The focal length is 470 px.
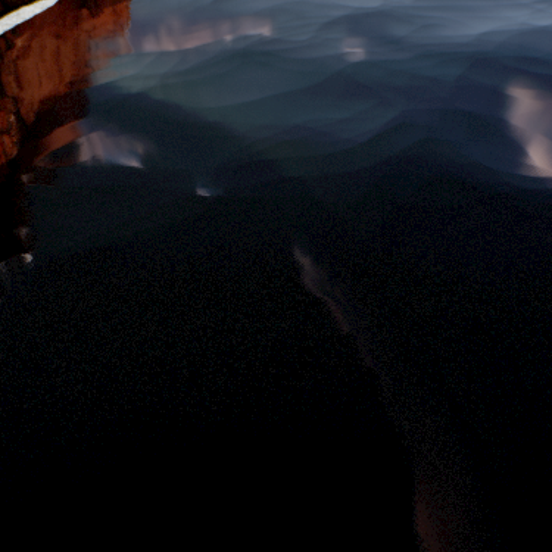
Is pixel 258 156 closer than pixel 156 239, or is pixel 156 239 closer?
pixel 156 239

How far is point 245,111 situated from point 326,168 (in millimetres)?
4373

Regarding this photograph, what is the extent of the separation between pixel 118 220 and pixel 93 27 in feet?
52.4

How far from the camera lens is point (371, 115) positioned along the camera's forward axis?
1561 centimetres

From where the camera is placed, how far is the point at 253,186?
12.7 meters

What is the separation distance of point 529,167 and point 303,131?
6339 millimetres

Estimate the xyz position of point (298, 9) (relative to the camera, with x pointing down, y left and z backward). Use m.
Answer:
(-13.51, -1.02, -23.66)

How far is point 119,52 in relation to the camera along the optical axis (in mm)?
19828

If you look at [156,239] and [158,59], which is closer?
[156,239]

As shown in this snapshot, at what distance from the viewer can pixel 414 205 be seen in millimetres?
12203

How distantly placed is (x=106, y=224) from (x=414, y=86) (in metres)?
12.1

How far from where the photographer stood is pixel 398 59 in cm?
1888

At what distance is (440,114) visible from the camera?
15680mm

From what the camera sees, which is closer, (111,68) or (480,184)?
(480,184)

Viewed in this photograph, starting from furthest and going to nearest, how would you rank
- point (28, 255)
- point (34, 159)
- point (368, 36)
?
point (368, 36) → point (34, 159) → point (28, 255)

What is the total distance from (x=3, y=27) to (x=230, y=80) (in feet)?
44.9

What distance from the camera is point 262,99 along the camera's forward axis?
16.5 meters

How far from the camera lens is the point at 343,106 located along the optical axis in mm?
16105

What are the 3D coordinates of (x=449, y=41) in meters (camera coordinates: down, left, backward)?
(-9.81, -7.11, -20.17)

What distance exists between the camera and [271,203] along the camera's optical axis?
12.2 metres

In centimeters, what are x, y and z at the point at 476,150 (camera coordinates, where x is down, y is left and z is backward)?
(-364, -566, -1407)

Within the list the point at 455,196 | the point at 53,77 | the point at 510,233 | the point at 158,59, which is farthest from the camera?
the point at 158,59

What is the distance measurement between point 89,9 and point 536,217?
956 inches
